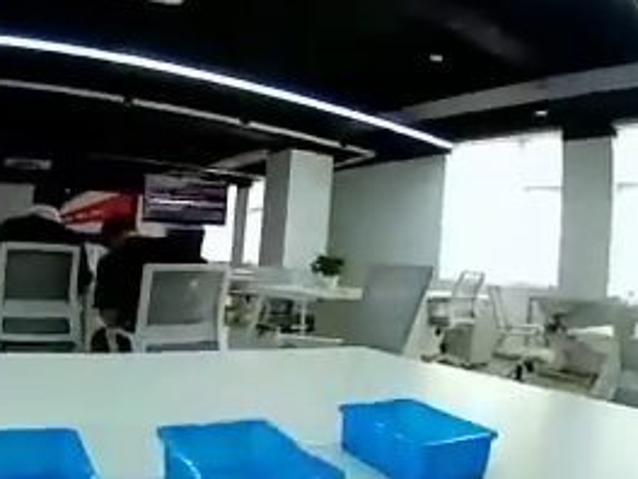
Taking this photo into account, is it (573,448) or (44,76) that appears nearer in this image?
(573,448)

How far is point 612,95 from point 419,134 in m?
2.094

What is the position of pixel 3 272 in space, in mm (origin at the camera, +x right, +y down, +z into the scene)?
(-1603, 141, 2233)

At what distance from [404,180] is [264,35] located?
2.697 meters

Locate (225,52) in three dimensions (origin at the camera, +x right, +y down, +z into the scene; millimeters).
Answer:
(-734, -1501, 3830)

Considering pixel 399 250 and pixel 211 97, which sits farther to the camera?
pixel 399 250

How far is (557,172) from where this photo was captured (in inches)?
189.24

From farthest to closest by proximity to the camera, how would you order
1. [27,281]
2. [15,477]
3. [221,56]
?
1. [221,56]
2. [27,281]
3. [15,477]

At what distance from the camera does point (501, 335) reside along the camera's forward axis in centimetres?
449.7

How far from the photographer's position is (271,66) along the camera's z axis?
414.0 centimetres

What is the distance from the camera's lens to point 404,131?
5.176 m

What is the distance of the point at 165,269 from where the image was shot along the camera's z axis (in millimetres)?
2264

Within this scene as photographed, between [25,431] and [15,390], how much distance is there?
0.344 m

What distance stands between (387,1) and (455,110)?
1984mm

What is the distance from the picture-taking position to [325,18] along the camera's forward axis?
3.269 metres

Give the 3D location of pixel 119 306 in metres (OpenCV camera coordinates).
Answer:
(-0.959, 0.311, 2.305)

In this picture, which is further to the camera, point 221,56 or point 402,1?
point 221,56

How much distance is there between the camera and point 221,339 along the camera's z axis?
8.309 ft

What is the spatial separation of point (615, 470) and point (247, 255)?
17.548ft

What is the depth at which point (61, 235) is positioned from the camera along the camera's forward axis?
98.04 inches

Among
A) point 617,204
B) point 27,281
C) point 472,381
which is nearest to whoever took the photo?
point 472,381

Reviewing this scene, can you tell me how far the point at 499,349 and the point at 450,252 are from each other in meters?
1.524

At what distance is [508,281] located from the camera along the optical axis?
500.2 cm
